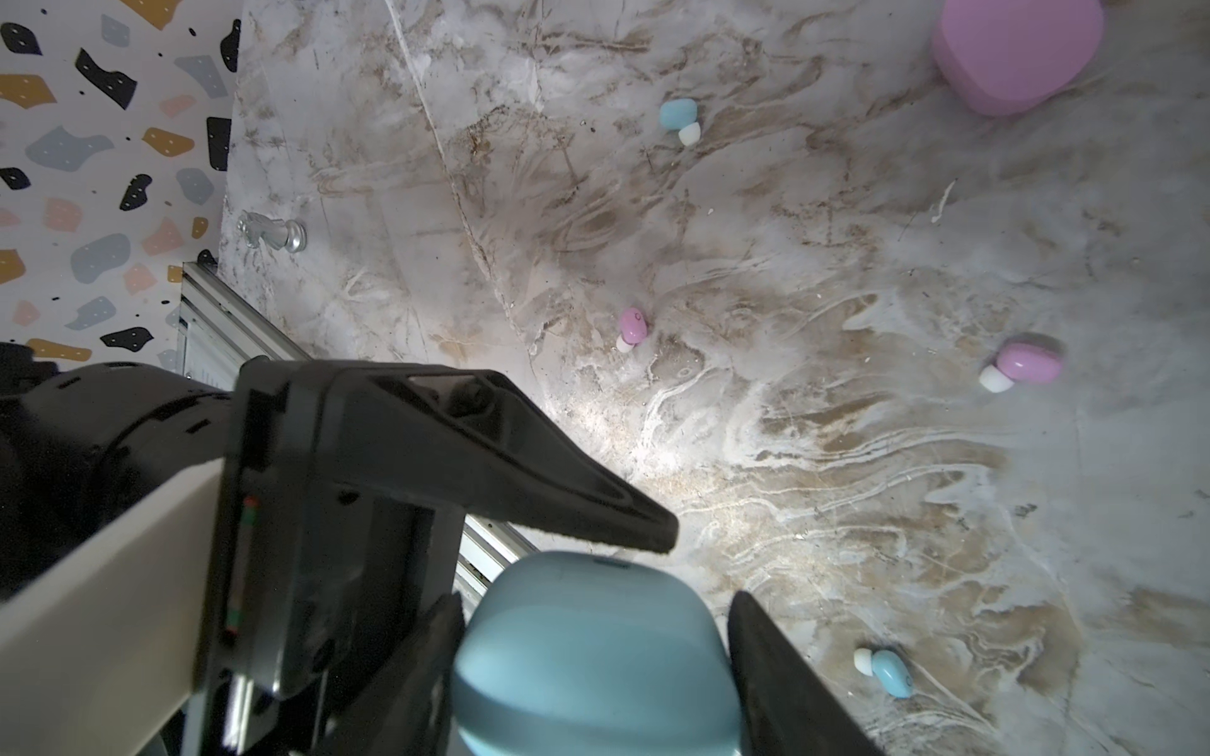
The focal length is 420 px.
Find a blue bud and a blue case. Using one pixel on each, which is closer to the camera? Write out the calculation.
Blue bud: pixel (884, 671), depth: about 23.0 cm
Blue case: pixel (596, 654), depth: about 8.6 cm
Comparison: 8.6 < 23.0
Closer to the camera: blue case
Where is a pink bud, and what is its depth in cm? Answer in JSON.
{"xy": [1025, 363], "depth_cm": 18.9}
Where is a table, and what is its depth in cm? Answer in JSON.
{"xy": [851, 458], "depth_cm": 23.5}
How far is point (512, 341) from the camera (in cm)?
32.6
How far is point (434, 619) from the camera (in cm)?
8.3
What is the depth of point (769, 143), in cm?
23.3
